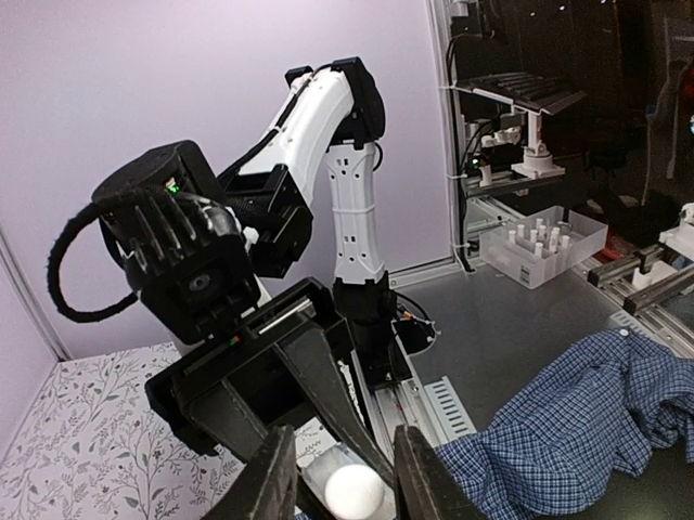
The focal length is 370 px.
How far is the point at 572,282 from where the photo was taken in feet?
2.153

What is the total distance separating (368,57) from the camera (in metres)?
0.614

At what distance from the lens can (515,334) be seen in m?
0.568

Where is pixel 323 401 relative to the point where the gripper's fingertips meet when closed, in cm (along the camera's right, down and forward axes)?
(-0.8, 0.4, 4.0)

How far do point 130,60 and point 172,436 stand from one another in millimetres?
655

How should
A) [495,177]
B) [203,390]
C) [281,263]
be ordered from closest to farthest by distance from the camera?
1. [203,390]
2. [281,263]
3. [495,177]

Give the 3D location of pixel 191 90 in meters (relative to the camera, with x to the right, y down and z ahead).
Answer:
(-0.275, -0.297, 0.585)

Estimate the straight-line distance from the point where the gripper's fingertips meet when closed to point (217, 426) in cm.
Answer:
6.2

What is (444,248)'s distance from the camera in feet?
2.648

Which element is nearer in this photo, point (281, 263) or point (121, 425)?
point (281, 263)

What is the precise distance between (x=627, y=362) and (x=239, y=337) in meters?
0.509

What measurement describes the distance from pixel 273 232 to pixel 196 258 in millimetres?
169

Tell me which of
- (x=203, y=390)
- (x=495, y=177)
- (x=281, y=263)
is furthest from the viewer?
(x=495, y=177)

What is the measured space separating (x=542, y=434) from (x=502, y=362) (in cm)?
19.7

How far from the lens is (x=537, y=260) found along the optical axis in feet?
2.152

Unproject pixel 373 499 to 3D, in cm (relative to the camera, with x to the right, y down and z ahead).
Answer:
(0.8, 6.3, 8.0)

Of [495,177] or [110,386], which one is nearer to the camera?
[110,386]

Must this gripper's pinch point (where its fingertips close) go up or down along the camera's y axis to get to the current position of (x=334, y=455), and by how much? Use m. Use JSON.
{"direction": "down", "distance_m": 0.019}

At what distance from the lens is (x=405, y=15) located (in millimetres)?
587

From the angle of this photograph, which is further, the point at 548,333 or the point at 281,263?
the point at 548,333

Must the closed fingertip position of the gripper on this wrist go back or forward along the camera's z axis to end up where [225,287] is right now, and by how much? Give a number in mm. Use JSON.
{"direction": "forward", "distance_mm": 21}

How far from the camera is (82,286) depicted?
27.37 inches

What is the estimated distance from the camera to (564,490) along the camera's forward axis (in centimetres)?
25.5

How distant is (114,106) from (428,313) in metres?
0.711

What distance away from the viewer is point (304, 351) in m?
0.145

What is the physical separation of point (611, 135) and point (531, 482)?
354.8 cm

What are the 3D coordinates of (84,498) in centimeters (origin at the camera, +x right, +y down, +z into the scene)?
(-39.1, 36.8, 37.6)
